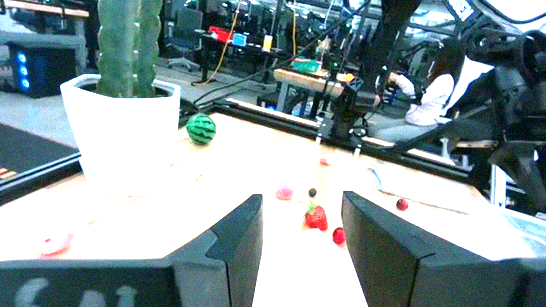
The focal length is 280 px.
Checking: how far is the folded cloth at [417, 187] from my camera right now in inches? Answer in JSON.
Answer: {"answer_in": 23}
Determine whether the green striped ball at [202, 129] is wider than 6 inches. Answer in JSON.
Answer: {"answer": false}
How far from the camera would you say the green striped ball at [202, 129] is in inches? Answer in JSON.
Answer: {"answer_in": 22}
